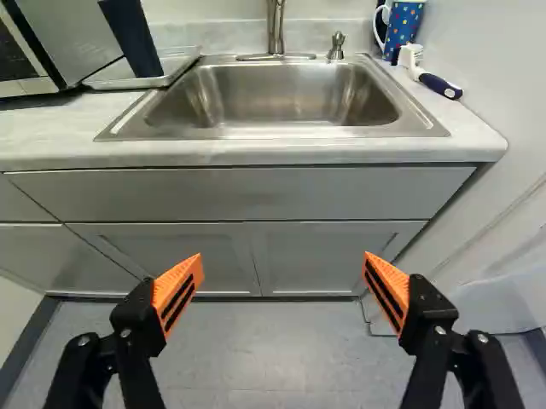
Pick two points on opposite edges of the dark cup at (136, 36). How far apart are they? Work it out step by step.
True span ≈ 6.8 cm
Edge pixels: (119, 42), (150, 32)
Span in pixels = √((150 − 119)² + (42 − 32)²) = 33 px
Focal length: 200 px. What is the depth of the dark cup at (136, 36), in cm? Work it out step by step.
Distance from the camera = focal length × true span ÷ span in pixels = 200 × 6.8 ÷ 33 = 41.2 cm
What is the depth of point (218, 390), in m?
0.682
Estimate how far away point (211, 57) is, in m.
0.645
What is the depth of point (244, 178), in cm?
36.4
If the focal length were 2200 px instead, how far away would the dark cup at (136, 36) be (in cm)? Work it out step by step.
Distance from the camera = focal length × true span ÷ span in pixels = 2200 × 6.8 ÷ 33 = 453.3 cm
